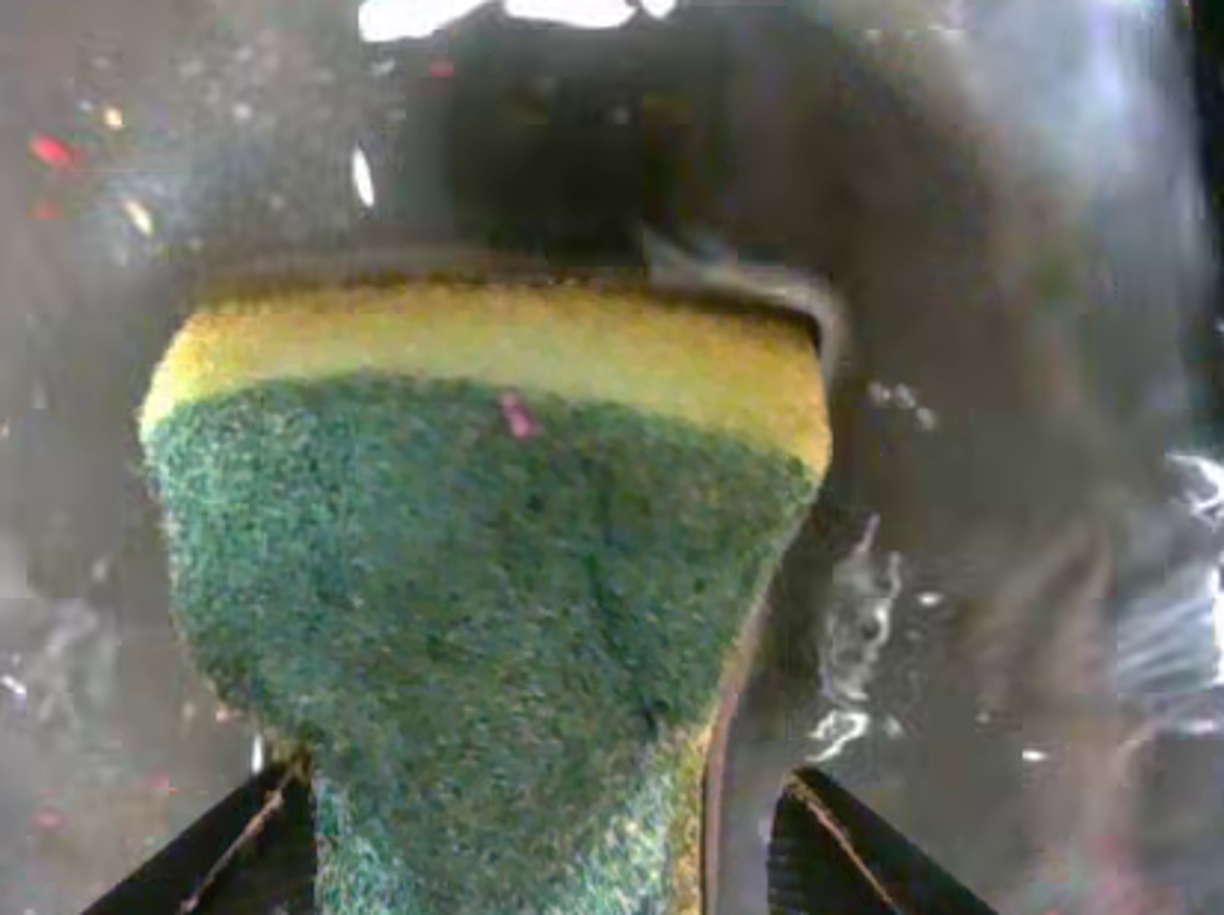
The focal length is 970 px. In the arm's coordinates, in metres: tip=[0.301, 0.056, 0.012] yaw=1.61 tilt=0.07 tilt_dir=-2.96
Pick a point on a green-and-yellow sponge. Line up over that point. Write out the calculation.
Green-and-yellow sponge: at (490, 617)
Where the gripper would land: (537, 816)
Error right in the image ≈ -0.004 m
Error up in the image ≈ 0.021 m
Image right, in the arm's axes = (cos(yaw), sin(yaw)) = (cos(1.61), sin(1.61)) = (-0.039, 0.999)
Image up, in the arm's axes = (-sin(yaw), cos(yaw)) = (-0.999, -0.039)
Move = error right * image right + error up * image up = -0.004 * (-0.039, 0.999) + 0.021 * (-0.999, -0.039) = (-0.021, -0.005) m
Goal = tip + move = (0.301, 0.056) + (-0.021, -0.005) = (0.280, 0.051) m
Distance to move = sqrt((-0.021)^2 + (-0.005)^2) = 0.022 m
Lined up before the move (within 0.02 m)? 0.022 >= 0.02, so no
